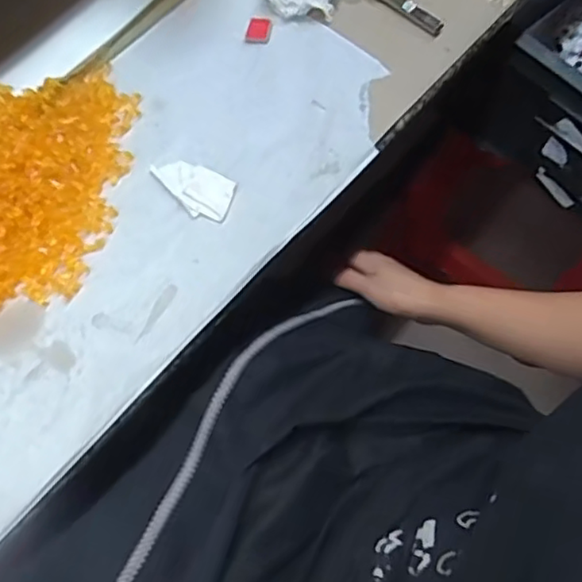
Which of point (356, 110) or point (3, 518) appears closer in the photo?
point (3, 518)

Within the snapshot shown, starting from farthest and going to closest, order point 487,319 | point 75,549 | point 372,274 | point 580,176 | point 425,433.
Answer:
1. point 580,176
2. point 372,274
3. point 487,319
4. point 425,433
5. point 75,549

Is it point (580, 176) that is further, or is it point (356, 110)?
point (580, 176)

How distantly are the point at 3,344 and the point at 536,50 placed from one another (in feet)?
1.743

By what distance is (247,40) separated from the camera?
512 millimetres

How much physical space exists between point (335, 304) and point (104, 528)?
267 mm

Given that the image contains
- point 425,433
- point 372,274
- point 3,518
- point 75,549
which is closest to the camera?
point 3,518

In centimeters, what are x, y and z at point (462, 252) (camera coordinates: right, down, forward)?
(28.1, -6.3, 103.0)

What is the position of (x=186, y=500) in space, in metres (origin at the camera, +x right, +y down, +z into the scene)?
(-0.074, 0.149, 0.445)

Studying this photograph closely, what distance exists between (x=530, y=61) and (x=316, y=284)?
561 millimetres

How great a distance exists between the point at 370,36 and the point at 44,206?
300 mm

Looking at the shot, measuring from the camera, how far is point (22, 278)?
428 millimetres

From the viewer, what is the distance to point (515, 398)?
0.500 meters

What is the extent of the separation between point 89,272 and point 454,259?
0.743 metres

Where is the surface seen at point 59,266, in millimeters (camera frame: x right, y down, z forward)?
(-161, -17, 434)

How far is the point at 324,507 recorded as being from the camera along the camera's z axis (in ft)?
1.427

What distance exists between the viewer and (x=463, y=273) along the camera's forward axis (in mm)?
1060

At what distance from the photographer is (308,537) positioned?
0.420 metres

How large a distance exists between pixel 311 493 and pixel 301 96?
30.1 centimetres

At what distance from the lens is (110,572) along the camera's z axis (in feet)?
1.400

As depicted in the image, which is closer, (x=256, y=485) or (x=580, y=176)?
(x=256, y=485)

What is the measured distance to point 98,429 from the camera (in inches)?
15.67

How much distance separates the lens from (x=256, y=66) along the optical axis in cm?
50.5
